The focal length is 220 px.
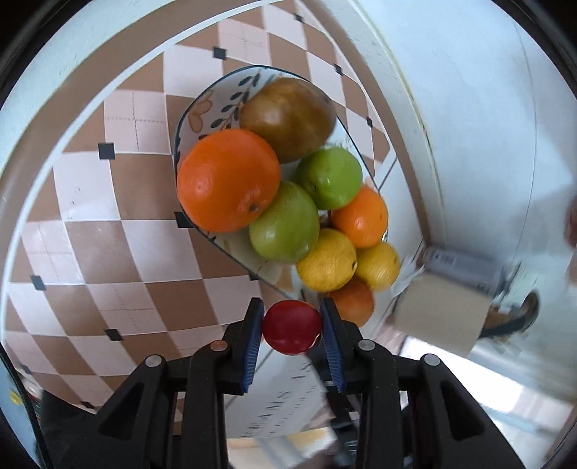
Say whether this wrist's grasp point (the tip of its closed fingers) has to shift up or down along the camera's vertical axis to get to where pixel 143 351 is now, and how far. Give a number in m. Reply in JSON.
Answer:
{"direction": "down", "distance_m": 0.061}

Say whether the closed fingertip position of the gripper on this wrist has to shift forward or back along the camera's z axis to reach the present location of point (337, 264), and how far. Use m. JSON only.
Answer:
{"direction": "forward", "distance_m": 0.046}

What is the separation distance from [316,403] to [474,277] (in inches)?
16.77

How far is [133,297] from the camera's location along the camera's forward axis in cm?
14.0

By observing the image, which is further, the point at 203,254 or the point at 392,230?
the point at 392,230

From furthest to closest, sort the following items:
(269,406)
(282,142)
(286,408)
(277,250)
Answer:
(286,408), (269,406), (277,250), (282,142)

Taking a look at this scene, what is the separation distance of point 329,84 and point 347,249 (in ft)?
0.606

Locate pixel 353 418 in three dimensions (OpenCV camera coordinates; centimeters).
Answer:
(4.1, 11.2, 10.6)

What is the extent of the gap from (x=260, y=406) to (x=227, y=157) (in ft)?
1.053

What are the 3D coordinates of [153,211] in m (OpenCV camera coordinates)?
(-0.100, -0.025, 0.138)

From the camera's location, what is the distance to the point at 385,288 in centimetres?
23.6

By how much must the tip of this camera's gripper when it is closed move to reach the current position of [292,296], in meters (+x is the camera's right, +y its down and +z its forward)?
(0.002, 0.012, 0.070)

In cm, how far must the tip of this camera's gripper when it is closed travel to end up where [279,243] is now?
4.1

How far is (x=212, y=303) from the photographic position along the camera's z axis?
184 mm

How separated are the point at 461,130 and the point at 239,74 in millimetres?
302

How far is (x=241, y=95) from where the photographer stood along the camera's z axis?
0.136 metres

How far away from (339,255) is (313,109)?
11.3 cm

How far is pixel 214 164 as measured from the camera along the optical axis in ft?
0.316

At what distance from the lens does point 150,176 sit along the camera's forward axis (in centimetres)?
13.0

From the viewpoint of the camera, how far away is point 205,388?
2.21 inches

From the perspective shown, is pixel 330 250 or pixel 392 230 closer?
pixel 330 250

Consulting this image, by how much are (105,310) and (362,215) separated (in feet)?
0.789

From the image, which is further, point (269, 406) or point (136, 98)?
point (269, 406)

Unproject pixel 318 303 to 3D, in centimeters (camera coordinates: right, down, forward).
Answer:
(3.1, 6.4, 23.6)

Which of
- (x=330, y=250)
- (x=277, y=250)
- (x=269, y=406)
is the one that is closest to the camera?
(x=277, y=250)

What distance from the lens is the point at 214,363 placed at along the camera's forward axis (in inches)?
2.66

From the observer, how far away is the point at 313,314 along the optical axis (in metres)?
0.110
